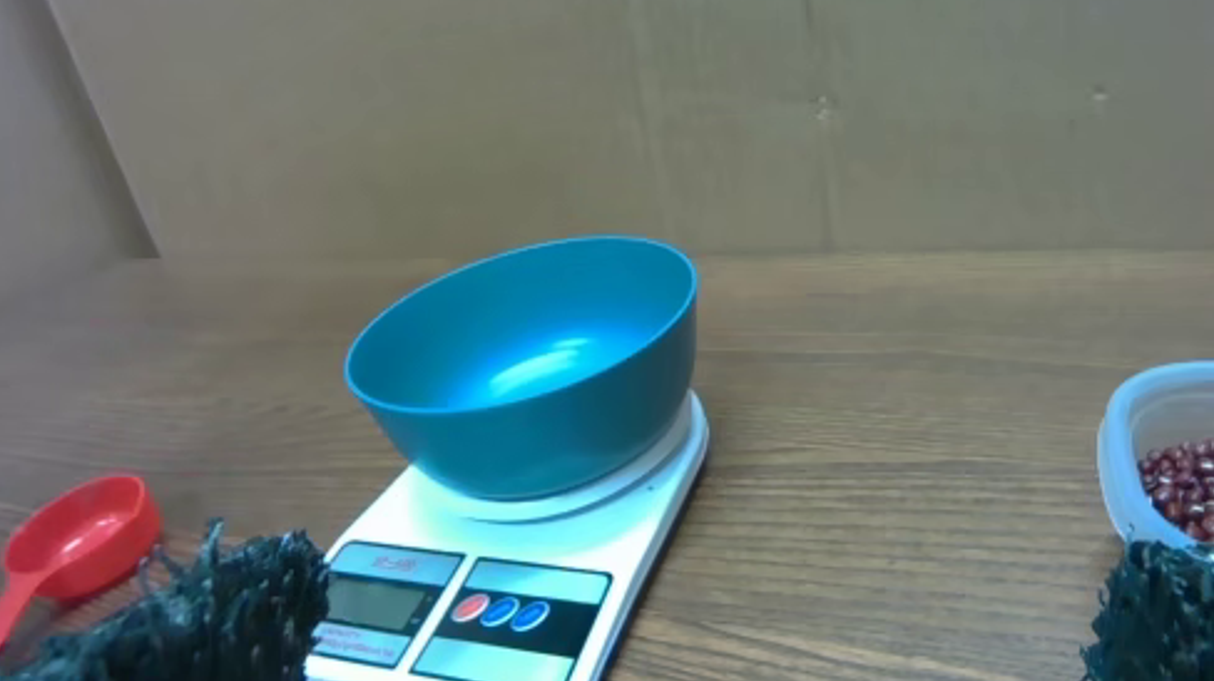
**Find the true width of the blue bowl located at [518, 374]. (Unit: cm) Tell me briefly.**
Just about 13.8 cm.

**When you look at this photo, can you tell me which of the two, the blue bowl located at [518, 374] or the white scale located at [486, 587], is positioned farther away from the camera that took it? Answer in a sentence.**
I think the blue bowl.

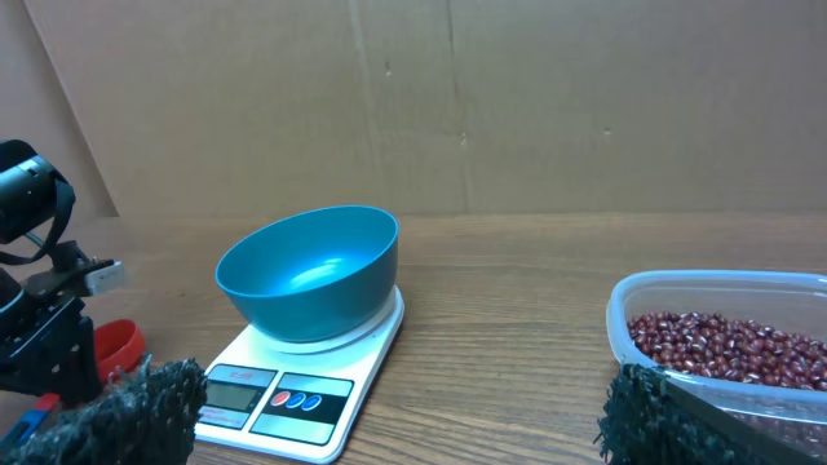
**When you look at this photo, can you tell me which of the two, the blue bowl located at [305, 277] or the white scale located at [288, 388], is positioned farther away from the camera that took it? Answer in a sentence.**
I think the blue bowl.

